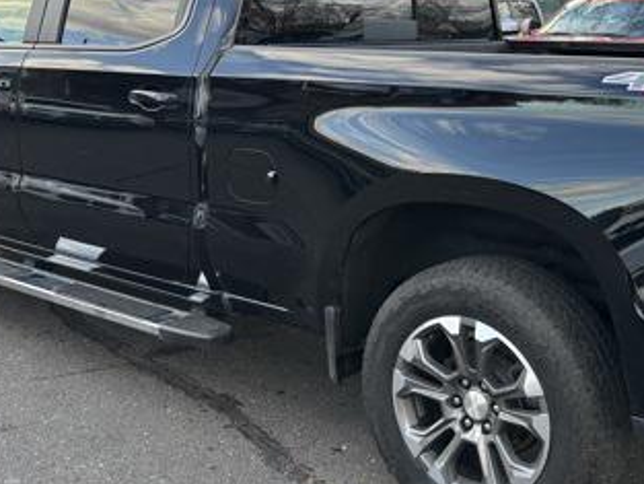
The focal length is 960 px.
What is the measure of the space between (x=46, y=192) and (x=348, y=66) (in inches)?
66.2

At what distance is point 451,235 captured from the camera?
3.06 metres

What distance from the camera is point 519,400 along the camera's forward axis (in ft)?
9.02

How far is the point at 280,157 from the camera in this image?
3.15 metres

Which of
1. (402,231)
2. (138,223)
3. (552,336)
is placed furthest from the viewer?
(138,223)

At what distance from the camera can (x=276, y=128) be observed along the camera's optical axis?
3.15 metres

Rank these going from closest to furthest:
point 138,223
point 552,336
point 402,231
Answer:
point 552,336 → point 402,231 → point 138,223

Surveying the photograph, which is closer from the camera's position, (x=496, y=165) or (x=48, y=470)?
(x=496, y=165)

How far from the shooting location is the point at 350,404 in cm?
390

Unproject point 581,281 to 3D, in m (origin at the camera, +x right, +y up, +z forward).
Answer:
(0.77, -0.12, 2.80)

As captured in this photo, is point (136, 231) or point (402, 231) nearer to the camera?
point (402, 231)

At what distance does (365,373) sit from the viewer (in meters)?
3.08

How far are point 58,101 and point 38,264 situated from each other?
0.82 metres

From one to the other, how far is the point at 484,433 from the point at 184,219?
135 cm

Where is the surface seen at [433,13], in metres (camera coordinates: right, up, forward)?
(0.48, 1.00, 4.10)

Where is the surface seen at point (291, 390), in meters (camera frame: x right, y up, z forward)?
(-0.12, -0.61, 4.04)

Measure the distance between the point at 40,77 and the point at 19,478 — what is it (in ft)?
5.22

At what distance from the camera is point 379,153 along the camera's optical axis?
9.43 ft

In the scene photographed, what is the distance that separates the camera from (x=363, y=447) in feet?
11.6

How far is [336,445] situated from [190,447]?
0.52 meters

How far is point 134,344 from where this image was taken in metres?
4.57

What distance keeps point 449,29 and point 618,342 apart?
2063mm
